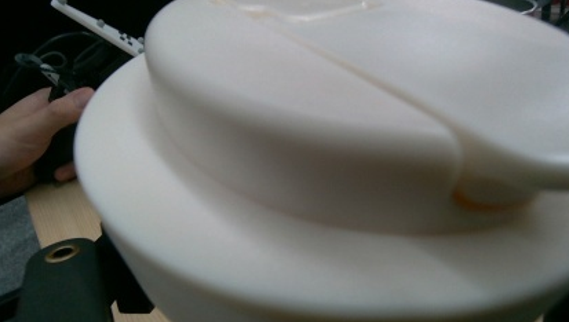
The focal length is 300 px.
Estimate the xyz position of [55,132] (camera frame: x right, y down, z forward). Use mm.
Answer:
(-212, -26, 276)

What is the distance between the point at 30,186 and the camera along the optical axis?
323mm

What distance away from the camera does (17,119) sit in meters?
0.27

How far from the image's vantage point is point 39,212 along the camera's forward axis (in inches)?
11.55

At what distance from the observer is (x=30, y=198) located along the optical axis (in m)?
0.31

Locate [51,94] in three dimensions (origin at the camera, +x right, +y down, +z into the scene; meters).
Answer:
(-0.210, -0.060, 0.269)

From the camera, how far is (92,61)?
0.26 m

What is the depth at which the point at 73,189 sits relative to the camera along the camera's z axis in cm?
31.8

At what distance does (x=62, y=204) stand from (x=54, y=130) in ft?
0.26

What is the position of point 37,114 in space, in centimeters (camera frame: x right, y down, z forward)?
(-21.7, -4.1, 26.3)

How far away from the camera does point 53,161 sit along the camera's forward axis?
1.014 feet

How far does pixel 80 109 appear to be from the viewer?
0.842 feet

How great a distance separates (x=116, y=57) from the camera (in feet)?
0.89

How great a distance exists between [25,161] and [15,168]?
13mm
